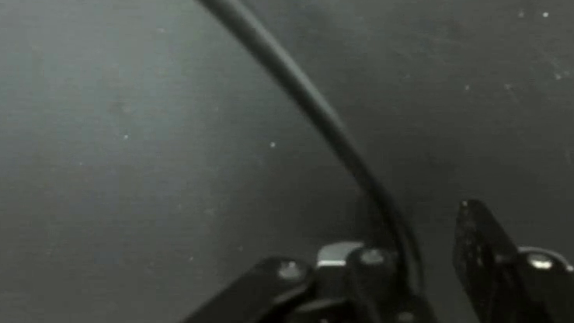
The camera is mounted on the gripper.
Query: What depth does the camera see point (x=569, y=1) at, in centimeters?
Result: 16.5 centimeters.
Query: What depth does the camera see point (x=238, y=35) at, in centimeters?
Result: 16.7 centimeters.
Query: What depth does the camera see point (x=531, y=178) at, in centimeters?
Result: 18.0 centimeters.
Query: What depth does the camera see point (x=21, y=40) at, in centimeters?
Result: 16.7 centimeters.
